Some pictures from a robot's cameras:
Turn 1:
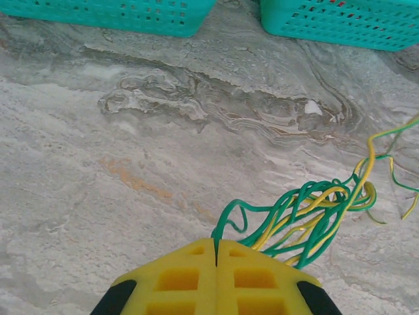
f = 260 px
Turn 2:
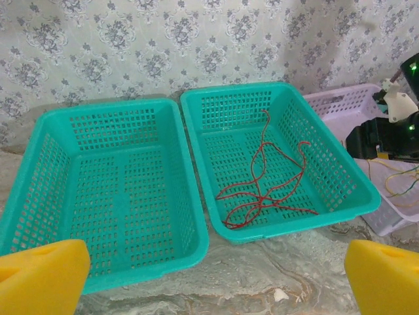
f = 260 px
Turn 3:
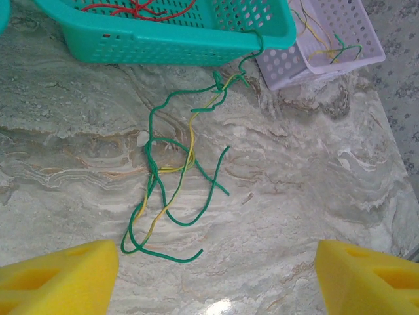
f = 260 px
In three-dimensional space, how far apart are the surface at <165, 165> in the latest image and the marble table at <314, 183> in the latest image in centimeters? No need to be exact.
25 centimetres
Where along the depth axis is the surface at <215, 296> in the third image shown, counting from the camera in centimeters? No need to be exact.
28 centimetres
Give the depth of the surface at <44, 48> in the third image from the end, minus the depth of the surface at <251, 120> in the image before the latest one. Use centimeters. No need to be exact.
-38 centimetres
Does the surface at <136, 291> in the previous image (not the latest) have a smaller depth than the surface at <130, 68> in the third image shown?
no
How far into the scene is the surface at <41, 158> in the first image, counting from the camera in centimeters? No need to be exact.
22 centimetres
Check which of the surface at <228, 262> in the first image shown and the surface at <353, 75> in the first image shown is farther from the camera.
the surface at <353, 75> in the first image shown
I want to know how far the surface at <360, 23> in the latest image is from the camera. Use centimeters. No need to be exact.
49 centimetres
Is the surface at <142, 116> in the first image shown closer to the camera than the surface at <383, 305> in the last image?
no
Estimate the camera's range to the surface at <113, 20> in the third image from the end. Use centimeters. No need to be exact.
25 centimetres
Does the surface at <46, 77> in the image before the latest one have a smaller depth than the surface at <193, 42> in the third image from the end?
no
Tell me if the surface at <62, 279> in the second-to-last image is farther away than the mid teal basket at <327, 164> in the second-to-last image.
no
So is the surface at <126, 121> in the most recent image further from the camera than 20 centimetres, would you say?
yes
